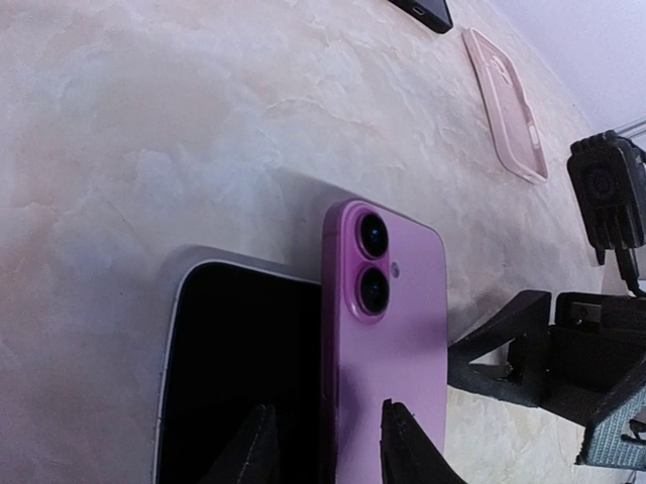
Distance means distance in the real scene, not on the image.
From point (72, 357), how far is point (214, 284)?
0.049m

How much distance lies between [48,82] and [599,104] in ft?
2.816

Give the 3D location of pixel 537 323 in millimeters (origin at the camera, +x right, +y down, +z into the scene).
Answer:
(110, 42, 159)

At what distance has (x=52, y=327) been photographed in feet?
0.258

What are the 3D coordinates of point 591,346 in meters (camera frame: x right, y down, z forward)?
(0.134, 0.052, 0.138)

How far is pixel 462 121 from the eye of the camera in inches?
8.81

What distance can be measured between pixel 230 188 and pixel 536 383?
184mm

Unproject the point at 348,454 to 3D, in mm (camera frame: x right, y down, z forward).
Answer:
(8, 66, 98)

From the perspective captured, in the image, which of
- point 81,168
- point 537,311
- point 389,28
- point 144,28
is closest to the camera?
point 81,168

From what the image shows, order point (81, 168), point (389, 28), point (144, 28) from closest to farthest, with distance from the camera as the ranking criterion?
point (81, 168) < point (144, 28) < point (389, 28)

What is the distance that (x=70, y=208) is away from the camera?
8.9cm

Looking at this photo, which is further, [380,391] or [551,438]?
[551,438]

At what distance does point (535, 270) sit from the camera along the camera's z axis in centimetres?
23.5

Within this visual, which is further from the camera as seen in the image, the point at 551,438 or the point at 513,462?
the point at 551,438

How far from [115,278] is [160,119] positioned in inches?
2.25

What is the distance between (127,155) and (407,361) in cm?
11.9

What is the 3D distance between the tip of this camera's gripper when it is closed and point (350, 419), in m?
0.010

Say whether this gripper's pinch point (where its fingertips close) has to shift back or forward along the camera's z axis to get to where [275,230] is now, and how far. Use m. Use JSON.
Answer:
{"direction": "forward", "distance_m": 0.032}

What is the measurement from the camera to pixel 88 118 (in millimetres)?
96

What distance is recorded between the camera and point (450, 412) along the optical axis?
153 mm

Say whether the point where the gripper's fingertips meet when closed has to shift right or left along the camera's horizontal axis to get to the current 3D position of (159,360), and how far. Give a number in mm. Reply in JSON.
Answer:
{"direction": "left", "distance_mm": 50}

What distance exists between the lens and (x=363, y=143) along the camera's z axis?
0.532 feet

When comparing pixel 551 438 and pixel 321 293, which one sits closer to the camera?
pixel 321 293

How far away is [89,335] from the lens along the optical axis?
8.4 centimetres

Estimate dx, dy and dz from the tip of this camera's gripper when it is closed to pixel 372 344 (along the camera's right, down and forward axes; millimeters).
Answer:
(14, -18, 17)

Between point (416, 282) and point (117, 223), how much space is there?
0.106 meters

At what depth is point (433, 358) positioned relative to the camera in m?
0.132
